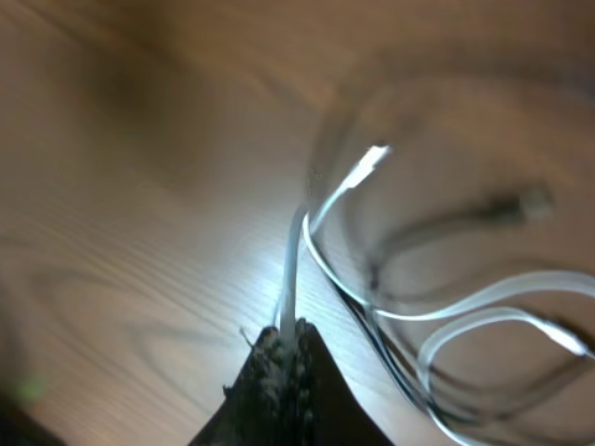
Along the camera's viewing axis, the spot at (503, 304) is 24.4 cm out.
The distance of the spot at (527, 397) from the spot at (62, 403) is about 39.4 cm.
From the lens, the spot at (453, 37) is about 22.6 cm away.
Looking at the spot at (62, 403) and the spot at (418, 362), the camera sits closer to the spot at (418, 362).
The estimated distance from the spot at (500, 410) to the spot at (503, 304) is 7.0 cm.
